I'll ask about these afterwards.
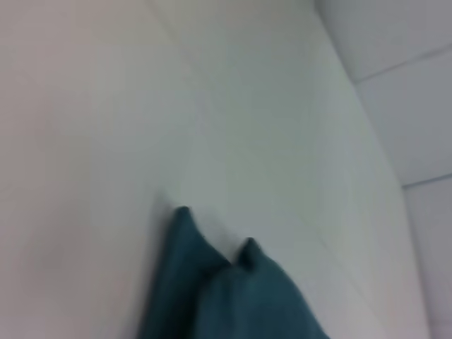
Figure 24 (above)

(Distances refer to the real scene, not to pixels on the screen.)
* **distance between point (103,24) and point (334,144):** 55.6 centimeters
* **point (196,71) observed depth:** 38.0 centimeters
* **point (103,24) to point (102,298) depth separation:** 6.6 centimeters
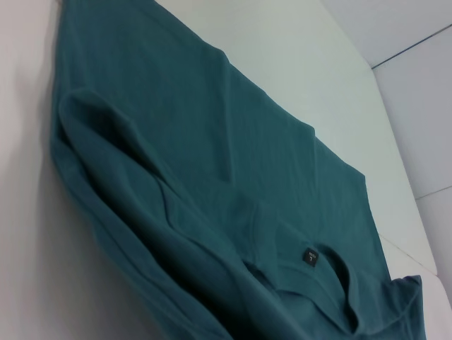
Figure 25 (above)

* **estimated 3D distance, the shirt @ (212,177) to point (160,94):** 7.9 centimeters
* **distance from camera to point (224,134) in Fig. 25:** 39.6 centimeters
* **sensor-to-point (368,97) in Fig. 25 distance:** 99.4 centimeters
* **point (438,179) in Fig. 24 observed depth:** 117.5 centimeters
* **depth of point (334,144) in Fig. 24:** 76.4 centimeters
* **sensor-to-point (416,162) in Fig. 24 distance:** 117.9 centimeters
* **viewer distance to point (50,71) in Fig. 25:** 27.1 centimeters
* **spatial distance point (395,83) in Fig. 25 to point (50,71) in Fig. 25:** 101.9 centimeters
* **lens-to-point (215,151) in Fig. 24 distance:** 36.7 centimeters
